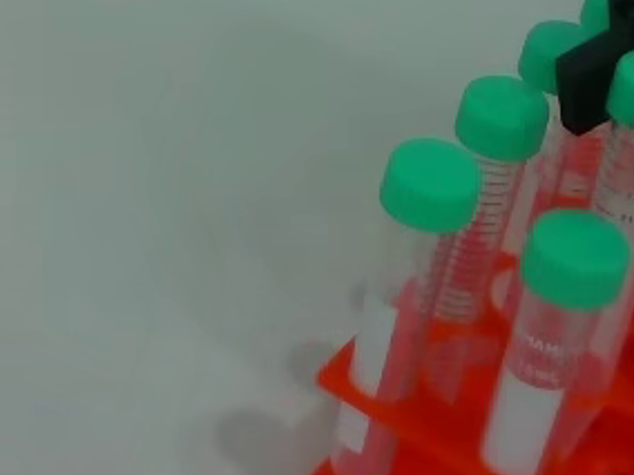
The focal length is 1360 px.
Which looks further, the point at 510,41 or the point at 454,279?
the point at 510,41

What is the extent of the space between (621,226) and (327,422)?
0.376 feet

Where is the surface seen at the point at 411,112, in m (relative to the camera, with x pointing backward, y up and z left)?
(-0.522, 0.048, -0.036)

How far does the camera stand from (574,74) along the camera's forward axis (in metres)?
0.317

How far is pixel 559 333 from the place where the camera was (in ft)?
0.955

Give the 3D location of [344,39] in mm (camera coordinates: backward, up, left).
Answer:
(-556, 82, -12)

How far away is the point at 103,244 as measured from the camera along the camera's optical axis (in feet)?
1.433

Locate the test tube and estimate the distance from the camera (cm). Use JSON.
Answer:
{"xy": [626, 154], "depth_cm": 31.5}

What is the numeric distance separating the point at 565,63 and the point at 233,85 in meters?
0.217

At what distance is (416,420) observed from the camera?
333 mm

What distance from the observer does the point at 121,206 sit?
453 mm

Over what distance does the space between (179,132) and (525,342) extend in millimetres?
223

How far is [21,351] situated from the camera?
396mm

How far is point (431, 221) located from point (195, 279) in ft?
0.498

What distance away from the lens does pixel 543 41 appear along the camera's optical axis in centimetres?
34.3

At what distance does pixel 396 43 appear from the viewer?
1.834 feet

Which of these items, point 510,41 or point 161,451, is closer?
point 161,451
